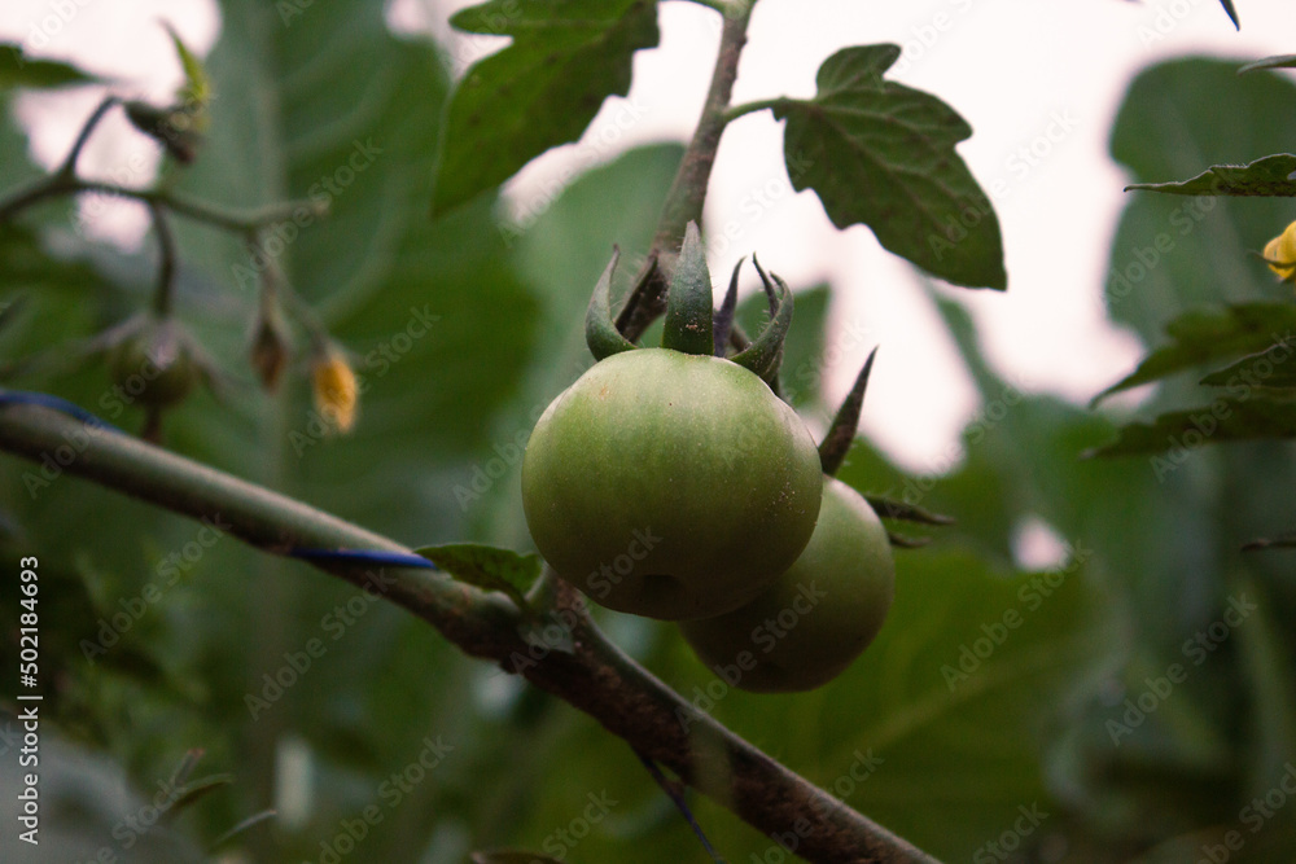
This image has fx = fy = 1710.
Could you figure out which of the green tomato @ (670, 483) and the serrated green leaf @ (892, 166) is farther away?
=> the serrated green leaf
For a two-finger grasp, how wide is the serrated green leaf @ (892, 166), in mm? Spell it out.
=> thirty-two millimetres
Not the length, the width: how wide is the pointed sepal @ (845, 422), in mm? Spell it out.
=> five millimetres
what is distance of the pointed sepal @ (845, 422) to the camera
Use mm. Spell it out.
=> three hundred ten millimetres
